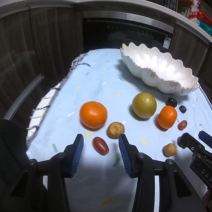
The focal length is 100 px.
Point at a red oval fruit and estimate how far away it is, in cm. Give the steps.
Pixel: (100, 145)
Edges: (93, 138), (107, 153)
Apparent size = √((107 − 93)² + (153 − 138)²) = 21 px
True size ≈ 2.9 cm
Distance = focal length × true size / apparent size = 100 × 2.9 / 21 = 13.8 cm
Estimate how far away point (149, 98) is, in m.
0.155
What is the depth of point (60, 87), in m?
0.220
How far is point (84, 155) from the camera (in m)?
0.134
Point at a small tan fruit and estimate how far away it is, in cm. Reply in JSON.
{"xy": [169, 149], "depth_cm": 12.3}
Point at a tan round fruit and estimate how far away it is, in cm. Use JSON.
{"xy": [116, 130], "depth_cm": 14.2}
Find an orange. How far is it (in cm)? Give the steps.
Pixel: (93, 114)
Edges: (79, 115), (107, 115)
Apparent size = 107 − 79 = 28 px
True size ≈ 4.2 cm
Distance = focal length × true size / apparent size = 100 × 4.2 / 28 = 15.0 cm
